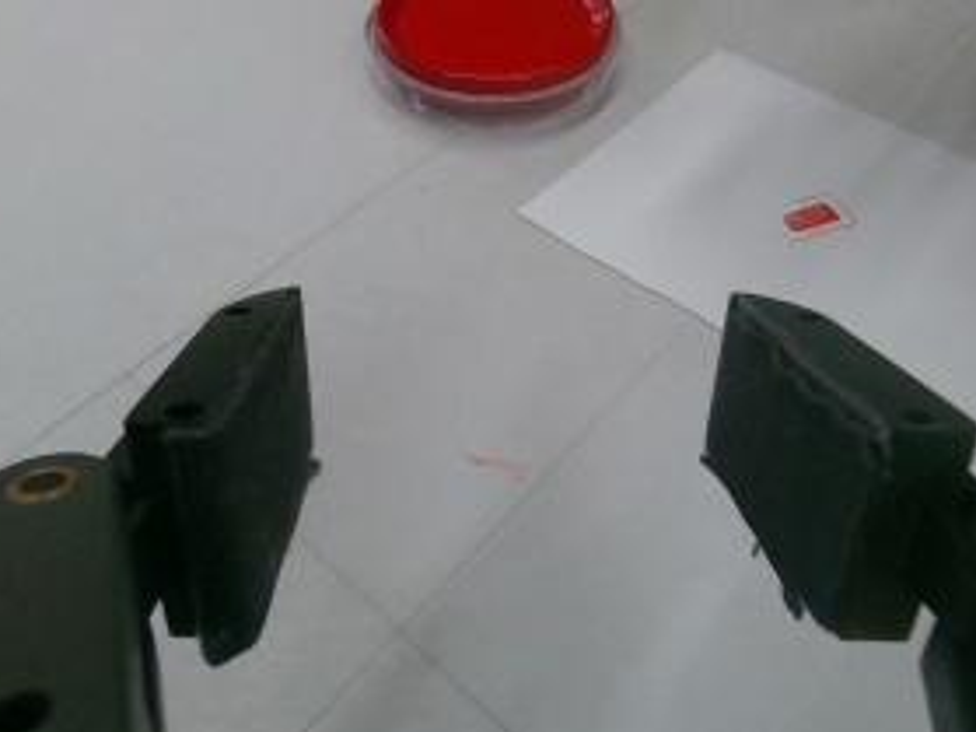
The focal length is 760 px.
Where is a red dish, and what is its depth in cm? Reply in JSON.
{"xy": [494, 43], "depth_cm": 23.2}
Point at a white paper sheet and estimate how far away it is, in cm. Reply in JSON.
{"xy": [946, 264], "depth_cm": 19.8}
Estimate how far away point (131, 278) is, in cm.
19.8
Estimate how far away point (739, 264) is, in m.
0.198
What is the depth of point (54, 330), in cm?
18.8
